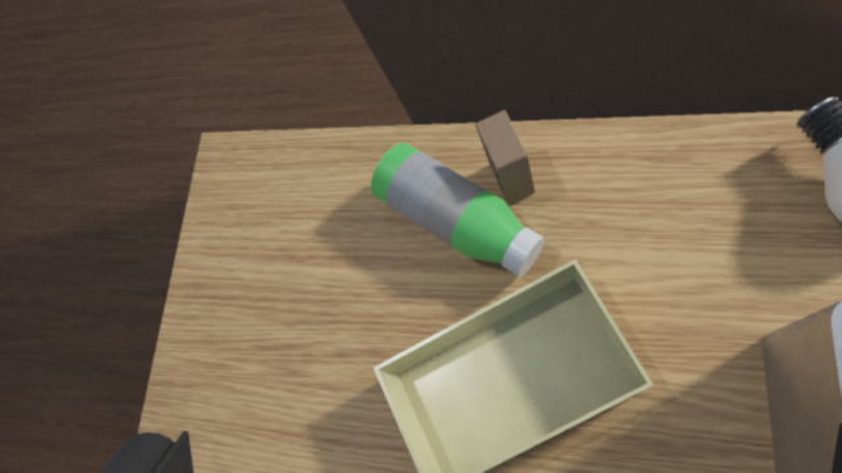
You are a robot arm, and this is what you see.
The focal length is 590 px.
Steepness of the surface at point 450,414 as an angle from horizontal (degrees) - 0 degrees
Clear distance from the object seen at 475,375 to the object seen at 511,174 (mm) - 66 mm
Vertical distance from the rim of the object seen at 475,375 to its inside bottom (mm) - 42 mm
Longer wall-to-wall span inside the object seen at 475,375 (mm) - 136 mm
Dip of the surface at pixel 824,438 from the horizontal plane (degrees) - 90 degrees
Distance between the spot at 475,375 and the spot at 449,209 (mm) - 111 mm
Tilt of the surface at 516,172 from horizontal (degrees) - 90 degrees
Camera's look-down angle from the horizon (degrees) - 67 degrees
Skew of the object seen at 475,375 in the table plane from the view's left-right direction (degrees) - 26 degrees
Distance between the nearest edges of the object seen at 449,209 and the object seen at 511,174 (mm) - 5 mm
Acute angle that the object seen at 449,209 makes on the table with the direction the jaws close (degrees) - 37 degrees
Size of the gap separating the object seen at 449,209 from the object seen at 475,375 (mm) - 12 mm
